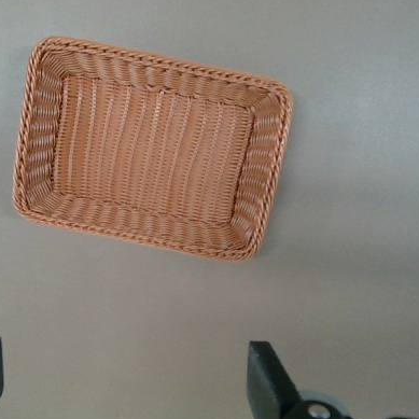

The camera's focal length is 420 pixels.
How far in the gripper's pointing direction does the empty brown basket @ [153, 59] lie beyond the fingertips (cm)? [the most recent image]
38.5

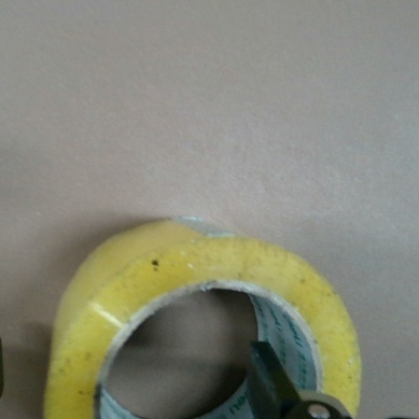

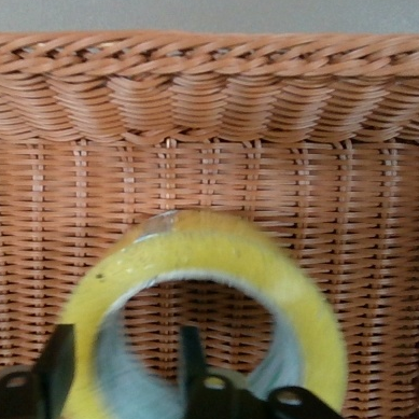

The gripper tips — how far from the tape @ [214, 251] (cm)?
5.8

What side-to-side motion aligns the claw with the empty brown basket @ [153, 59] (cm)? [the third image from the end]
right by 1.1

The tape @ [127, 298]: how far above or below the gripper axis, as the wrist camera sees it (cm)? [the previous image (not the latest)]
up by 3.9

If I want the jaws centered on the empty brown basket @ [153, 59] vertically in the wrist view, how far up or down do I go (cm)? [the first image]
up by 21.5

